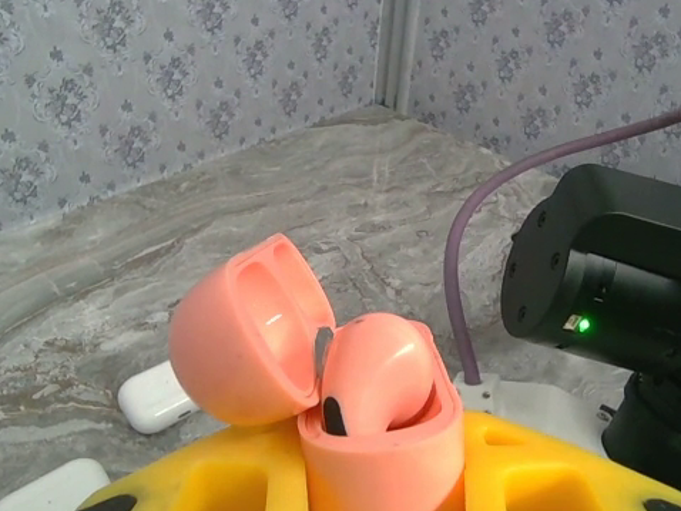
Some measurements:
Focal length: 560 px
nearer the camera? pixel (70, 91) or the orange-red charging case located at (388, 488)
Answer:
orange-red charging case located at (388, 488)
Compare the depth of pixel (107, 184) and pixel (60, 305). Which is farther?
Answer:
pixel (107, 184)
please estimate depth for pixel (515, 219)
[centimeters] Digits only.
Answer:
61.6
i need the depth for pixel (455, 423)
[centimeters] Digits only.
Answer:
6.6
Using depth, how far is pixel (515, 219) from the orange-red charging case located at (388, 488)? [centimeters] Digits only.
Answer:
58.9
